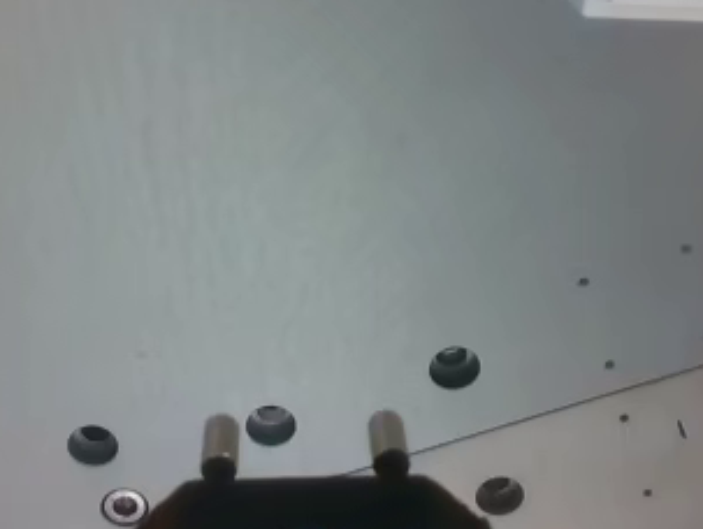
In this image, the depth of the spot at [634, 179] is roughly 0.48 metres.
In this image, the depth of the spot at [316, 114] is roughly 0.46 metres.
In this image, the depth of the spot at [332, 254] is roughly 0.48 metres.
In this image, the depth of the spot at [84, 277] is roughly 0.48 metres.
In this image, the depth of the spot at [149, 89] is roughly 0.45 metres.
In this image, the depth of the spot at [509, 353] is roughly 0.51 metres.
